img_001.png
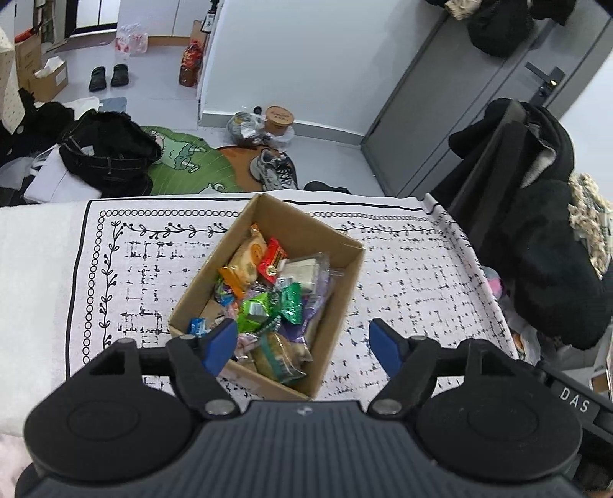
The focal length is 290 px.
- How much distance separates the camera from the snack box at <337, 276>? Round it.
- approx. 15 inches
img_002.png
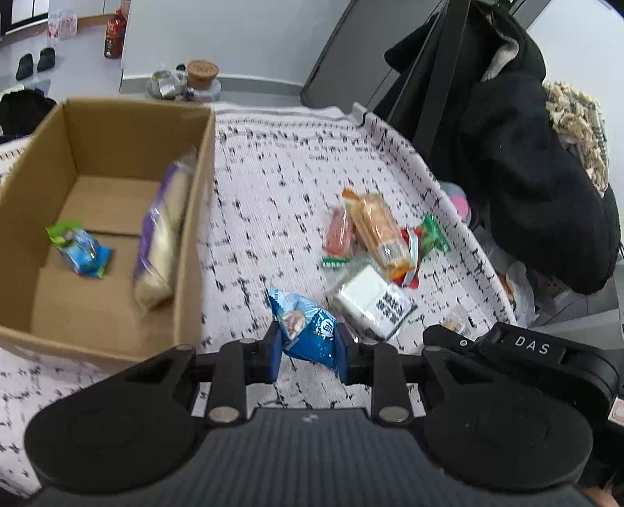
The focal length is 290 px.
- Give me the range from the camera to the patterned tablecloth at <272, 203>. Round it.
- approx. 12 inches
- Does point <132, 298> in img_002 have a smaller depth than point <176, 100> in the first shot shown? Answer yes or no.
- yes
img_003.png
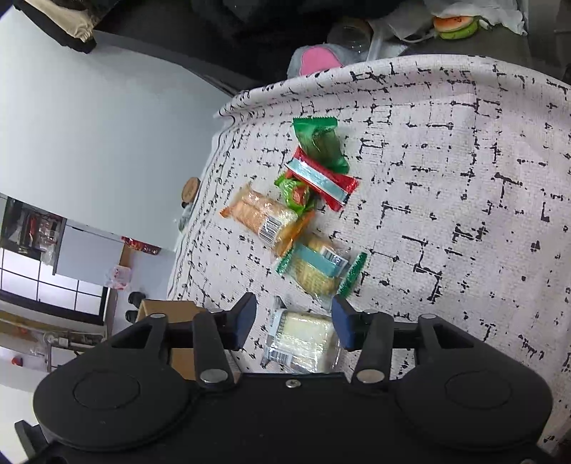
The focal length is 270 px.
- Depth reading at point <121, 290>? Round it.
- approx. 85 inches
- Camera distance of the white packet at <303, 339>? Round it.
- approx. 9 inches
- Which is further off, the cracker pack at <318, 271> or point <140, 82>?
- point <140, 82>
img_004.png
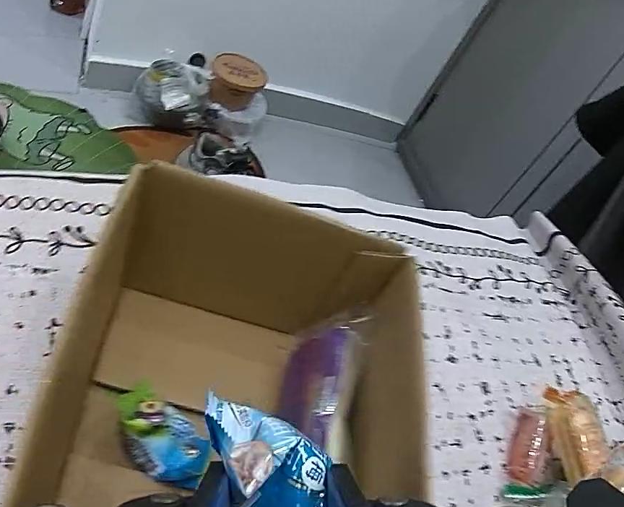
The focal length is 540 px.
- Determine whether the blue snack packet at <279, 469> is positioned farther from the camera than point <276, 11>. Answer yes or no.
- no
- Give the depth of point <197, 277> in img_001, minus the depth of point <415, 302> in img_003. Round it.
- 3 inches
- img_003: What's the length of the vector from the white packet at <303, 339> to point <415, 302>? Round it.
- approx. 4 inches
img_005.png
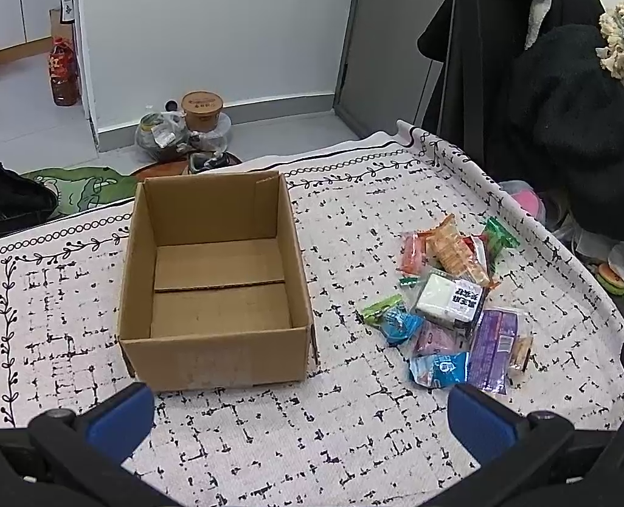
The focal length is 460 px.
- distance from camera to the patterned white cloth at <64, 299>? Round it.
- approx. 18 inches
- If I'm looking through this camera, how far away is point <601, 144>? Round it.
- approx. 20 inches
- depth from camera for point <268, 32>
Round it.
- approx. 56 inches
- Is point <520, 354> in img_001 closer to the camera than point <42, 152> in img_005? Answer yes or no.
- yes
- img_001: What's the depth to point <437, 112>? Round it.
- approx. 41 inches
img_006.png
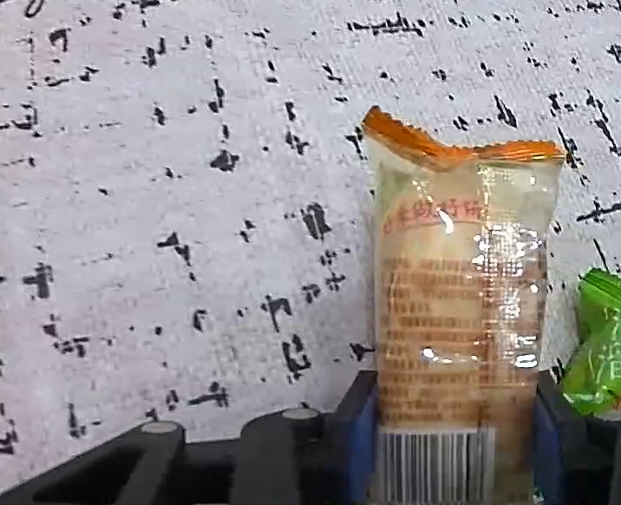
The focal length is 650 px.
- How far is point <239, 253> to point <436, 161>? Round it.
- approx. 3 inches
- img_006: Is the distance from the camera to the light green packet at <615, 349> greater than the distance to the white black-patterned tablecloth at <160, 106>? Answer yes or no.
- no
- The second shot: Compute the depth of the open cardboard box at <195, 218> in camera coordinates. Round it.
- approx. 7 inches
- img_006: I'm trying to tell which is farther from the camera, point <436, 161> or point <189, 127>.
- point <189, 127>
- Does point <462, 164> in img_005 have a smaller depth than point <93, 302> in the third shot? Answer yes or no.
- yes
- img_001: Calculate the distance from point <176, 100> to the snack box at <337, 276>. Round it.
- approx. 56 inches
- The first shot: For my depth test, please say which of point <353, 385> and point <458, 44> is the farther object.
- point <458, 44>
